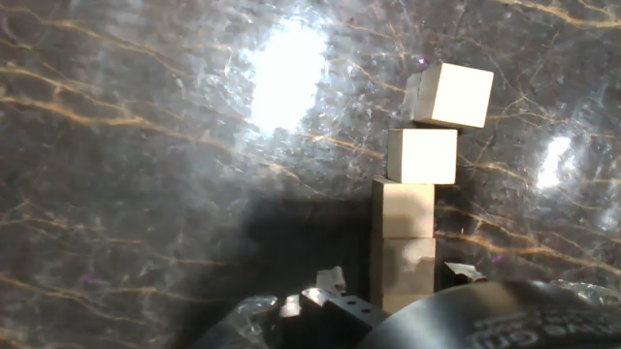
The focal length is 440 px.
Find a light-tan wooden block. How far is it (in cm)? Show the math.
Location: (456, 85)
Edges: (419, 89), (488, 103)
Size in pixels = √((488 − 419)² + (103 − 89)²) = 70 px
Real size ≈ 3.9 cm
Distance from the camera = focal length × real size ÷ size in pixels = 440 × 3.9 ÷ 70 = 24.5 cm
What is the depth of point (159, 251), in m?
0.256
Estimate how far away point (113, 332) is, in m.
0.257
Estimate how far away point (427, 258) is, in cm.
24.1
